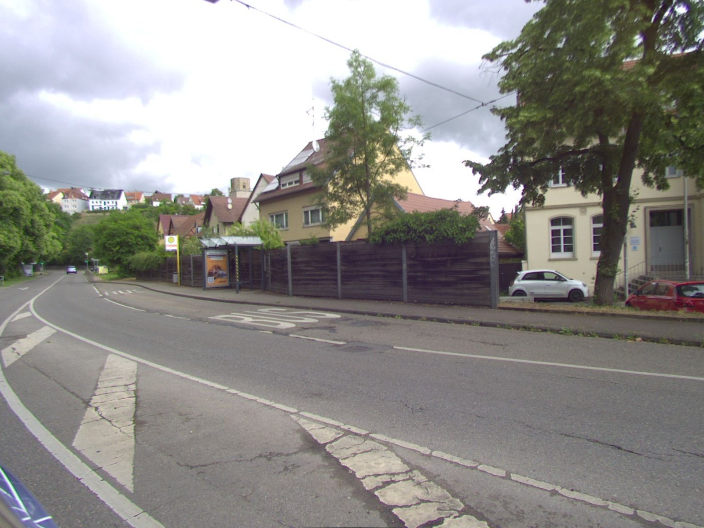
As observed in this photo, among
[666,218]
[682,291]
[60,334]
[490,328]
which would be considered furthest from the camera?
[666,218]

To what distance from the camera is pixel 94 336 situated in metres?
10.1

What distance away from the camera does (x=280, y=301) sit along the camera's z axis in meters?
16.4

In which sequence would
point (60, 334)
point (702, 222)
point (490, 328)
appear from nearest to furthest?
point (490, 328), point (60, 334), point (702, 222)

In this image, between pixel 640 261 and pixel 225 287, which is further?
pixel 225 287

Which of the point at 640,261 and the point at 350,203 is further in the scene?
the point at 640,261

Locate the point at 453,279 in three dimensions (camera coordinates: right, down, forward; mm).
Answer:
(2938, 435, 12709)

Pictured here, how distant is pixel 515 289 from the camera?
21.3m

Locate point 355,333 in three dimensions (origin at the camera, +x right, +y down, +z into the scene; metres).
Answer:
(0.07, 1.48, 9.66)

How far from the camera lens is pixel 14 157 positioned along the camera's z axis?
57.1 meters

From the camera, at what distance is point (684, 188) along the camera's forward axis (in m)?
20.9

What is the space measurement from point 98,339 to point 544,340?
9267mm

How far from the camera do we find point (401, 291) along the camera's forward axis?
46.1 ft

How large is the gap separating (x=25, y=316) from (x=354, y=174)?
1223cm

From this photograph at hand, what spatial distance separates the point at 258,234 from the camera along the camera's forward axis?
23.2m

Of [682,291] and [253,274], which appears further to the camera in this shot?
[253,274]

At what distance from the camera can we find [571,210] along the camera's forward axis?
2269cm

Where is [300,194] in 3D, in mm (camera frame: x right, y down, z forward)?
(-3894, -5160, 33334)

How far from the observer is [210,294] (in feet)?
71.5

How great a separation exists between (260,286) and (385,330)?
551 inches

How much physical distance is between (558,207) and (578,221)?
1.21 meters

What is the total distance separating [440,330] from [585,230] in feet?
54.7

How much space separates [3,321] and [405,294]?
12315 millimetres
